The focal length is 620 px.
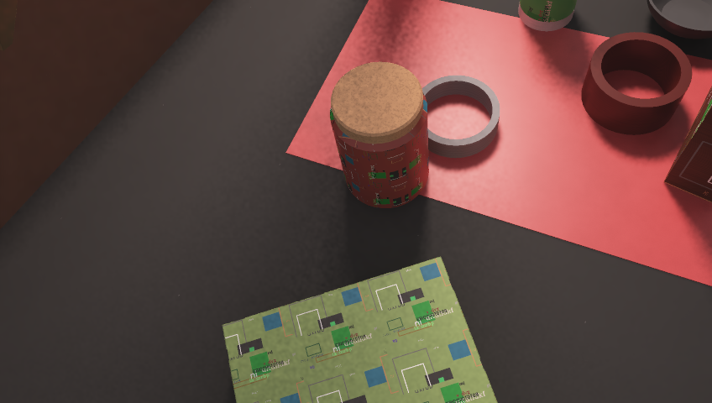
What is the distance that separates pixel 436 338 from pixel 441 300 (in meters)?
0.034

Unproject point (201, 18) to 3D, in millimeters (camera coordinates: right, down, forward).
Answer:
(-198, -236, 801)

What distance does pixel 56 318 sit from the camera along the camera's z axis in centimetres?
62.5

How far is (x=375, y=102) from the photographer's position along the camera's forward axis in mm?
540

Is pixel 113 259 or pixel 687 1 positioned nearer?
pixel 113 259

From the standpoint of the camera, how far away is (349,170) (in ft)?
1.945

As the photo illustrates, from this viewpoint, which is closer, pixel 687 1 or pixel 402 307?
pixel 402 307

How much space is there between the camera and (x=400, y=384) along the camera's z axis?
0.501 m

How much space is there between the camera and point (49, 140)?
2.254ft

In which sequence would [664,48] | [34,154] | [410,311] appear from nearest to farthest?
1. [410,311]
2. [664,48]
3. [34,154]

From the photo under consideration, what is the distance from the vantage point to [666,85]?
0.659 metres

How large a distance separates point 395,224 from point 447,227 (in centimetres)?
5.2

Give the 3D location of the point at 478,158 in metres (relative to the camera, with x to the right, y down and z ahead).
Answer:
(0.129, -0.045, 0.655)

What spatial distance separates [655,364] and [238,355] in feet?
1.180

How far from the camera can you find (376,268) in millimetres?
611

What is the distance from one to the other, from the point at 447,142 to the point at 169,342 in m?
0.339

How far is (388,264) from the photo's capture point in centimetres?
61.1
